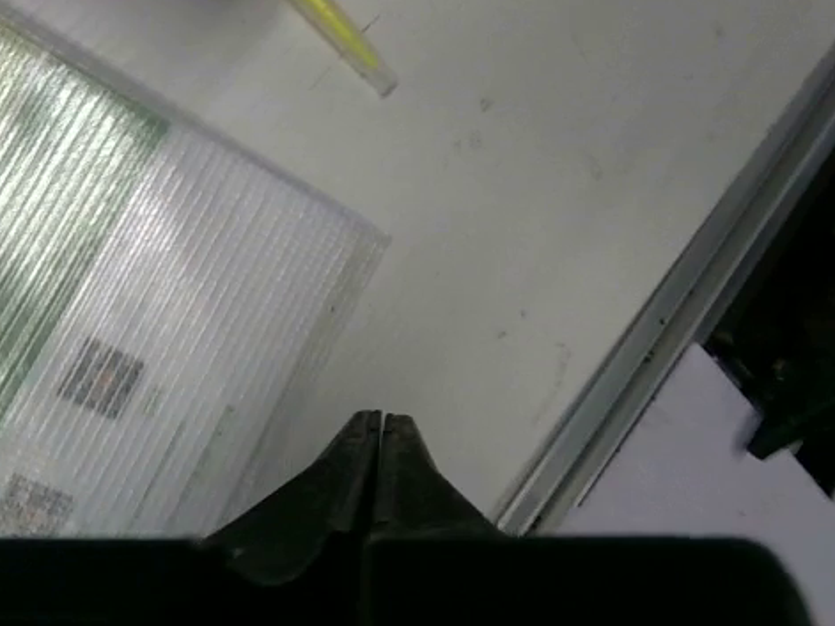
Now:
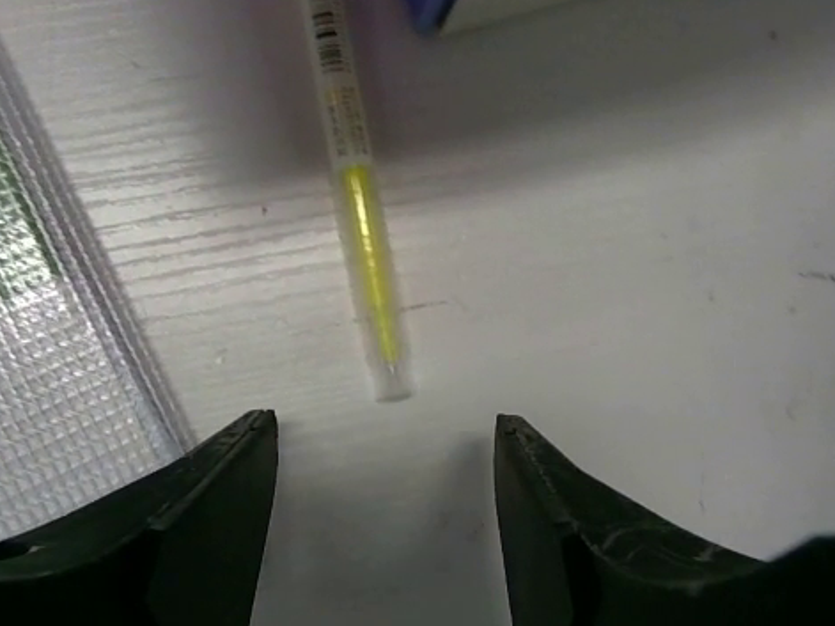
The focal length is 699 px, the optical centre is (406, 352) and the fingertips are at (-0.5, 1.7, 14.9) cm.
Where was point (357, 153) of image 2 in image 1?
out of view
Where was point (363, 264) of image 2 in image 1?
[324, 17]
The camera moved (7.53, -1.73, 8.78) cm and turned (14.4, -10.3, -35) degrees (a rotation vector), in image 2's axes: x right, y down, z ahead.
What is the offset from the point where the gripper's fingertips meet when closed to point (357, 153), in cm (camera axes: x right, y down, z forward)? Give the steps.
Match in image 1: out of view, so can't triangulate
Depth ≈ 16.0 cm
Right of the camera = (x − centre x) × depth ÷ focal length = (357 − 406) × 16.0 ÷ 699 = -1.1 cm
Down from the camera = (y − centre y) × depth ÷ focal length = (153 − 352) × 16.0 ÷ 699 = -4.6 cm
Offset = (right, down, depth) − fingertips = (-1.1, -4.6, 16.0) − (-0.5, 1.7, 14.9) = (-0.6, -6.3, 1.1) cm
Between the fingers? no
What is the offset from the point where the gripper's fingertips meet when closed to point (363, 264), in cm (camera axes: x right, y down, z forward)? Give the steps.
Match in image 1: (324, 17)
Lens distortion: small
With the camera's turn undone = (324, 17) rotated by (-14.4, 10.3, 35) degrees = (588, 249)
Shift in x = 588 − 363 = 225 px
Pixels from centre = 588 − 406 = 182 px
Depth = (focal length × move right − pixels from centre × move ahead) ÷ shift = (699 × 7.53 − 182 × 8.78) ÷ 225 = (5263.47 − 1597.96) ÷ 225 = 3665.51 ÷ 225 = 16.3 cm
Right of the camera = (x − centre x) × depth ÷ focal length = (363 − 406) × 16.3 ÷ 699 = -1.0 cm
Down from the camera = (y − centre y) × depth ÷ focal length = (264 − 352) × 16.3 ÷ 699 = -2.1 cm
Offset = (right, down, depth) − fingertips = (-1.0, -2.1, 16.3) − (-0.5, 1.7, 14.9) = (-0.5, -3.8, 1.4) cm
Between the fingers? no
